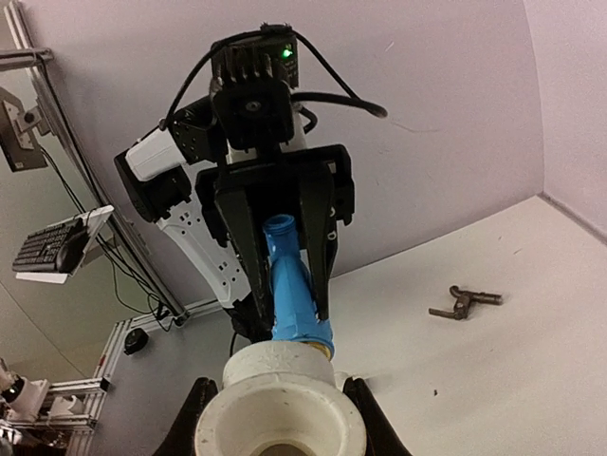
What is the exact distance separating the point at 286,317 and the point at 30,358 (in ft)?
7.105

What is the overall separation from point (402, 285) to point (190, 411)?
64.6 centimetres

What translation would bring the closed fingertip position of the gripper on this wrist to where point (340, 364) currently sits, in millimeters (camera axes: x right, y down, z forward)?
(77, 195, 463)

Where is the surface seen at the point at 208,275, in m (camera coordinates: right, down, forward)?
(-0.148, 0.079, 0.530)

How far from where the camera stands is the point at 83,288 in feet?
3.850

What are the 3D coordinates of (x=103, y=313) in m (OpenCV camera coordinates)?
(-0.813, 0.356, 1.186)

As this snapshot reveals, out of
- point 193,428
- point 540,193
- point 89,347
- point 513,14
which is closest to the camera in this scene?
point 193,428

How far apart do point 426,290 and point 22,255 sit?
3.470ft

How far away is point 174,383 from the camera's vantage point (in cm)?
63.0

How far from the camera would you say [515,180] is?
2.328 ft

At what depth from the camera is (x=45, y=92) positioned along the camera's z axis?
0.502 metres

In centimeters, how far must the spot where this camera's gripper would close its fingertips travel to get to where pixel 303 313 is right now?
5.0

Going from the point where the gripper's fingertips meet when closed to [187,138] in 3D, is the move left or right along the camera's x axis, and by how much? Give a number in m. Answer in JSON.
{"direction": "left", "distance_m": 0.107}

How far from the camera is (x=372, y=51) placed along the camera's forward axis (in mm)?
561

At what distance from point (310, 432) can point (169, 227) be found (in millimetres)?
478

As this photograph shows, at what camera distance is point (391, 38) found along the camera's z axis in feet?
1.798

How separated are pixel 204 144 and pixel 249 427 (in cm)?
25.8

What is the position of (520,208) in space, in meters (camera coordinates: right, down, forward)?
(0.576, -0.052, 0.706)

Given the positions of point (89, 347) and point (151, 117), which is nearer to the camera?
point (151, 117)

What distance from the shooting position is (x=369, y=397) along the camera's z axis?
0.080 meters

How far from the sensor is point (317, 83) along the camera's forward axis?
58.6 cm

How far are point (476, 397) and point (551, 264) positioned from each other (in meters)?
0.336

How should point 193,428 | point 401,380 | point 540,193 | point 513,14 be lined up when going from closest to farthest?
point 193,428
point 401,380
point 513,14
point 540,193

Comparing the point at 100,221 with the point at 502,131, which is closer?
the point at 100,221

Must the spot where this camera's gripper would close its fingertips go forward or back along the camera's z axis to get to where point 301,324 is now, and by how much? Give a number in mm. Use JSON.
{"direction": "forward", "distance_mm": 42}

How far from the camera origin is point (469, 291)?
21.67 inches

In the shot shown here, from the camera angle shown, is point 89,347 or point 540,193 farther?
point 89,347
